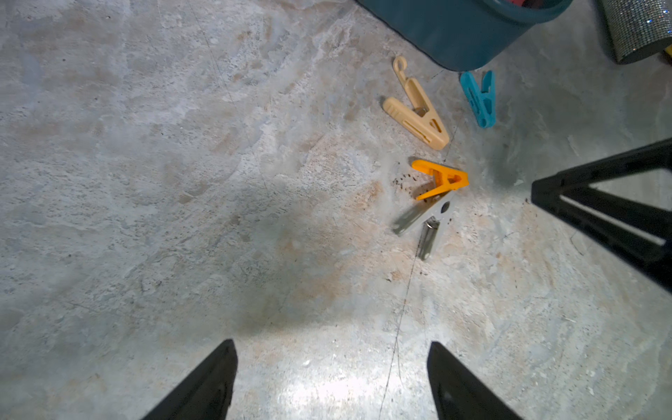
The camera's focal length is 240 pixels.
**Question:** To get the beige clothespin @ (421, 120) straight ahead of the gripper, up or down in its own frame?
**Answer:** Up

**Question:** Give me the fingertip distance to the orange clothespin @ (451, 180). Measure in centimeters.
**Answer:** Roughly 15.9 cm

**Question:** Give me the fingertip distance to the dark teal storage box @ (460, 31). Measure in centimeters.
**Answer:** Roughly 21.3 cm

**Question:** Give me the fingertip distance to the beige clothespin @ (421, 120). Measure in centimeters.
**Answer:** Roughly 16.2 cm

